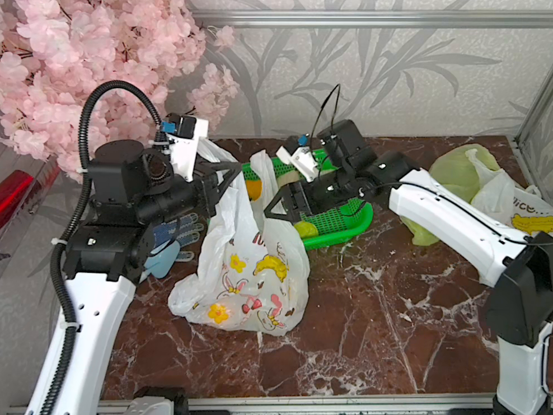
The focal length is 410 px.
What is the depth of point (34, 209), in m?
0.682
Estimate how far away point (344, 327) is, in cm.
87.8
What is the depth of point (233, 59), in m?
1.073
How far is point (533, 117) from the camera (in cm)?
118.4
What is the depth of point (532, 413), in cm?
62.8
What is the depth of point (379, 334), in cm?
86.9
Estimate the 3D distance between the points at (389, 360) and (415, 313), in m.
0.117
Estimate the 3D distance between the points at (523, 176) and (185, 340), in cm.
97.5
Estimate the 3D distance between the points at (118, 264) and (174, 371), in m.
0.474
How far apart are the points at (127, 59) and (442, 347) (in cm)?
82.3
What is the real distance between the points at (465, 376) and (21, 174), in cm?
88.8
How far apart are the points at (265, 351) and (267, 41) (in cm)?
72.4
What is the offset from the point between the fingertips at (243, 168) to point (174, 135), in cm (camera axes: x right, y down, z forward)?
-7.7, -4.4, -10.2
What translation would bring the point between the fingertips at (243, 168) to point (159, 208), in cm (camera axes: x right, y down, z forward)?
-9.6, 5.4, -11.1
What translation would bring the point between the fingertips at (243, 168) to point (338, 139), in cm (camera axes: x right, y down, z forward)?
15.3, -4.5, -1.9
